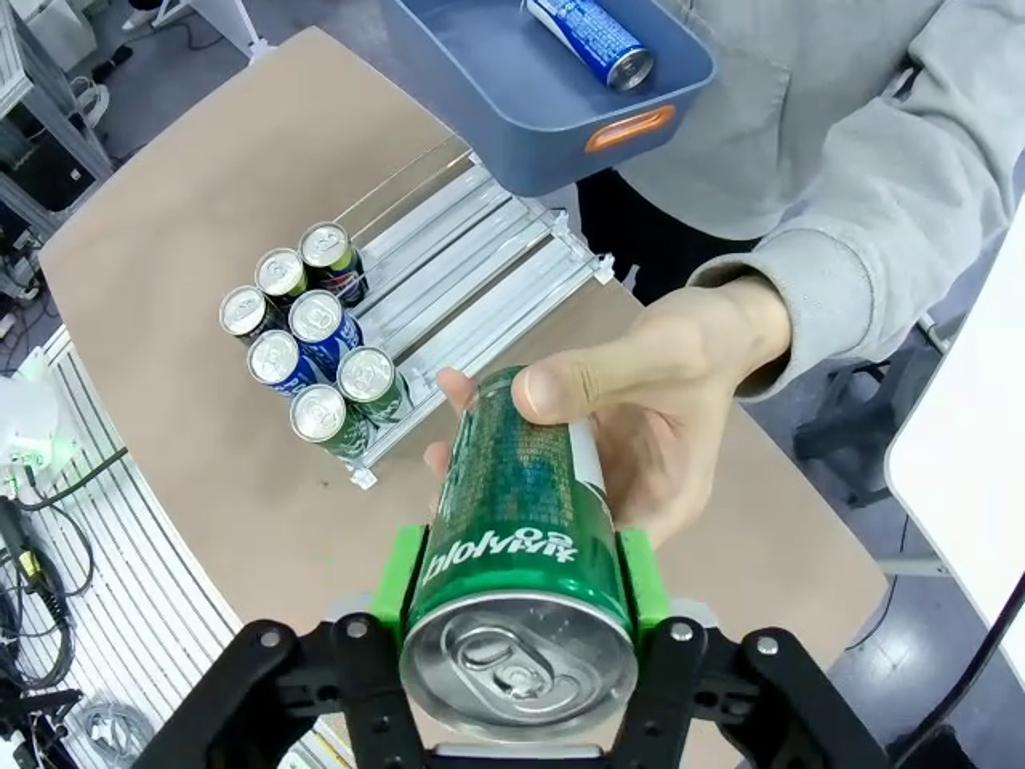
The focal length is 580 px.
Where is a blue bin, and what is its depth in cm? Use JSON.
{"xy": [482, 63], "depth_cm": 47.0}
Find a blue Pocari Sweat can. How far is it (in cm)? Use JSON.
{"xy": [325, 329], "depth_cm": 50.6}
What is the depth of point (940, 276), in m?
0.304
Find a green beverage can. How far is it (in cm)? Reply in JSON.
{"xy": [372, 383], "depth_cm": 49.6}
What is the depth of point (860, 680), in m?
1.349
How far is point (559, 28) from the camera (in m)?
0.449
